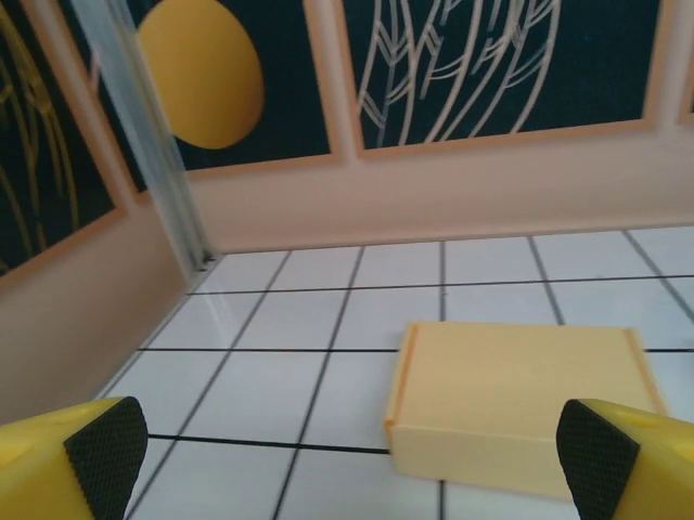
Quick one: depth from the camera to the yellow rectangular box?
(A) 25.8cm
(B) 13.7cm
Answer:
A
